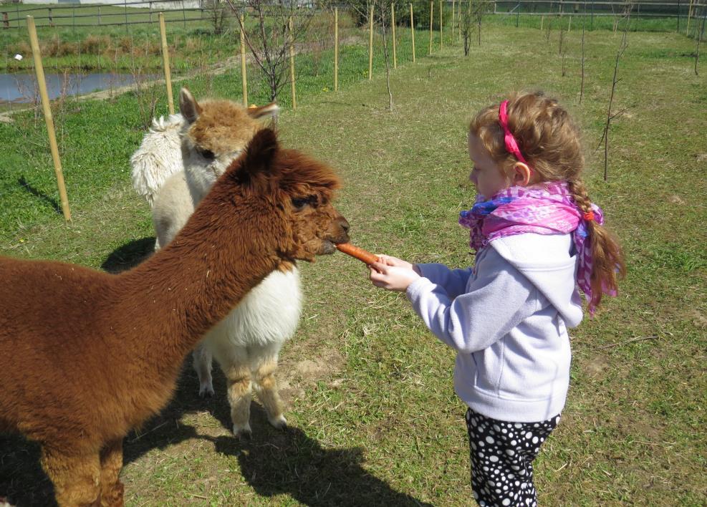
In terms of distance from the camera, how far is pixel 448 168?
273 inches

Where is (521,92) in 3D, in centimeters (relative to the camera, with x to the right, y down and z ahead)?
(51, -49, 164)

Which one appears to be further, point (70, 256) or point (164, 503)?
point (70, 256)

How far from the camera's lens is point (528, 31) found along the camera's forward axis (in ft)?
83.0

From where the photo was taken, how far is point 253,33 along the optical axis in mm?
11188

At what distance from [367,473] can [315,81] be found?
12.5m

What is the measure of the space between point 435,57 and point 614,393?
16.5m

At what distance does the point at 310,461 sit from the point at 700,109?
9.71 meters

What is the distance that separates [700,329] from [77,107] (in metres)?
11.1

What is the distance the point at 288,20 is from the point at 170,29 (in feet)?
77.6

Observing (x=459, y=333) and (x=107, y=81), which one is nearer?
(x=459, y=333)

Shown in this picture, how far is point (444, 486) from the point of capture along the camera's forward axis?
2527mm

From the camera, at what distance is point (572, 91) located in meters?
11.3

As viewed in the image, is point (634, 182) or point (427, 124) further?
point (427, 124)

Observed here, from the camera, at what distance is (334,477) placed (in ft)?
8.55

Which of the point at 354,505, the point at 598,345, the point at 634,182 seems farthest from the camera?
the point at 634,182

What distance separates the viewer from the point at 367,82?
13.4 metres

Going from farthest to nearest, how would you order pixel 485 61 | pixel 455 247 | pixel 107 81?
pixel 485 61, pixel 107 81, pixel 455 247

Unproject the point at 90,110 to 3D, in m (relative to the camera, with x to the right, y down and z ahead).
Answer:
(-5.19, -2.82, 10.59)

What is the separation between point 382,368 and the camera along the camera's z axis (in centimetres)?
333

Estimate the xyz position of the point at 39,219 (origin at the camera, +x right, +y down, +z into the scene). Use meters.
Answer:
(-3.30, -0.36, 5.63)

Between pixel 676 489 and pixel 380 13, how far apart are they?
12854 mm

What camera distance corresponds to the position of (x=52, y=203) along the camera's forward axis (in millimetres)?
6062
